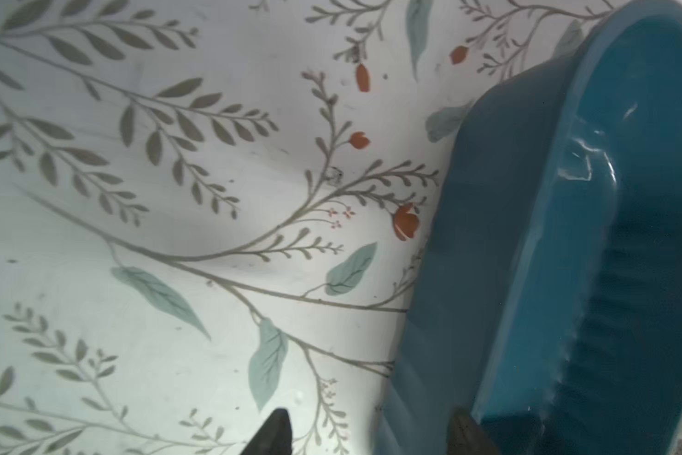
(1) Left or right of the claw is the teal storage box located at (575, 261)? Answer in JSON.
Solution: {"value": "right"}
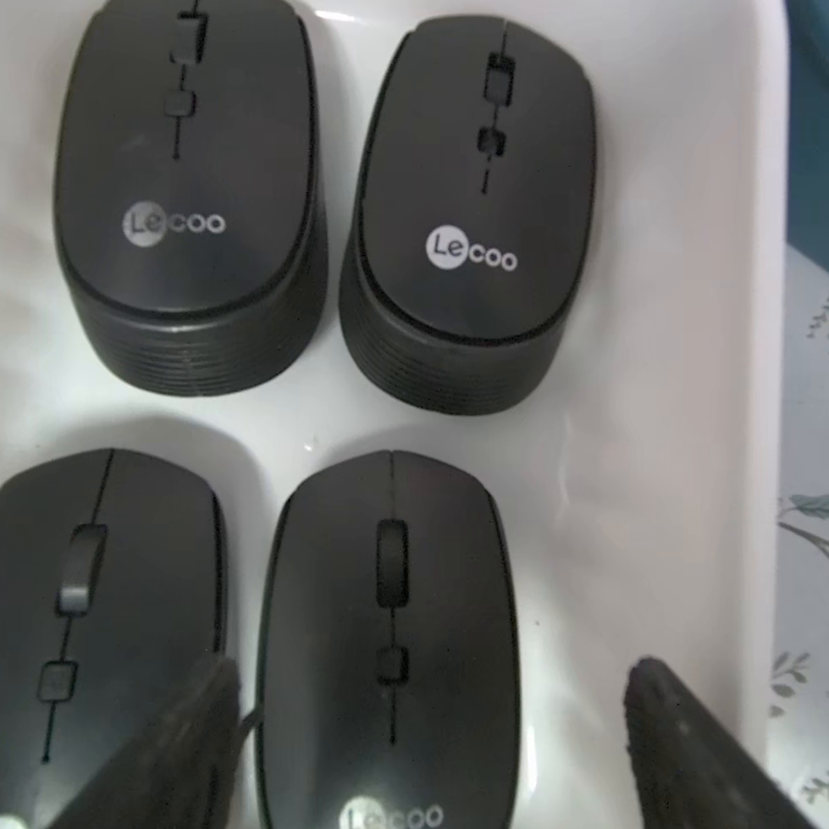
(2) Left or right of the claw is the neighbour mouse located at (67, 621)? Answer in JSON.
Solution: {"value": "left"}
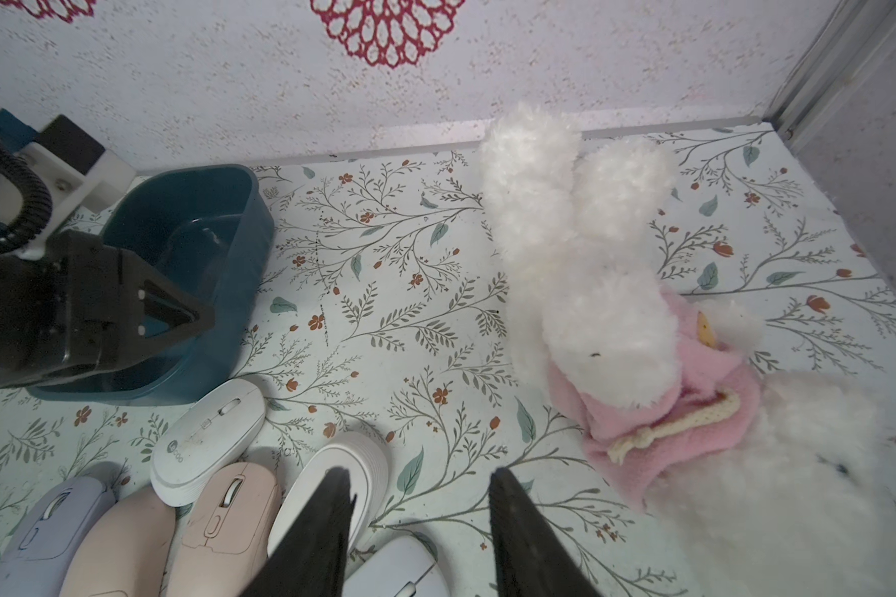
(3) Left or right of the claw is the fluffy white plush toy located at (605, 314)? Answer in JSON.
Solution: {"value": "right"}
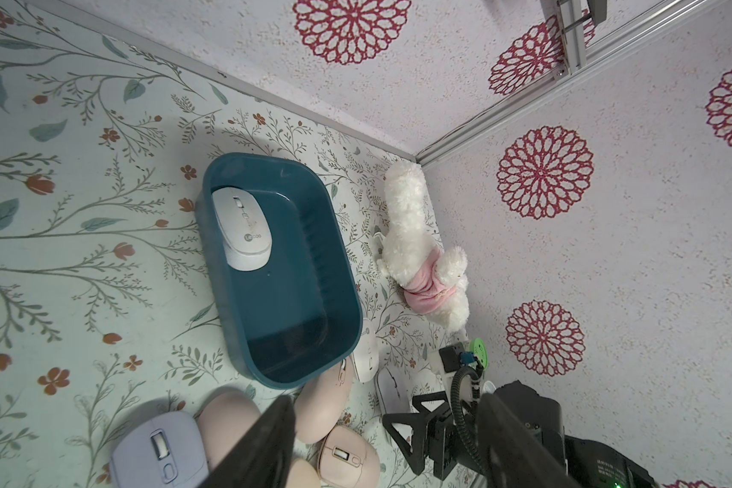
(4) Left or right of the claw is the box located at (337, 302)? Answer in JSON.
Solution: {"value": "left"}
